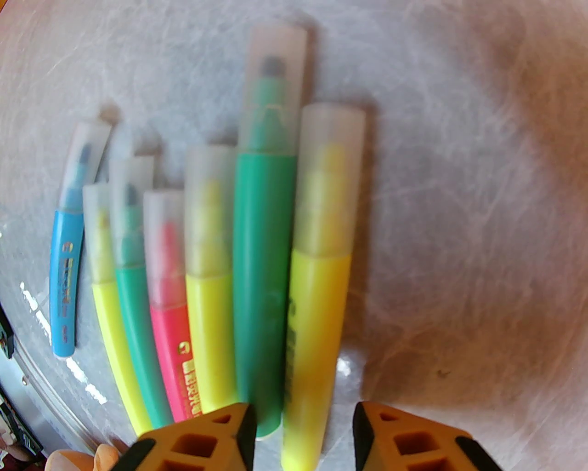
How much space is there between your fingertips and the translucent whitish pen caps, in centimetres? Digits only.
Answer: 6.9
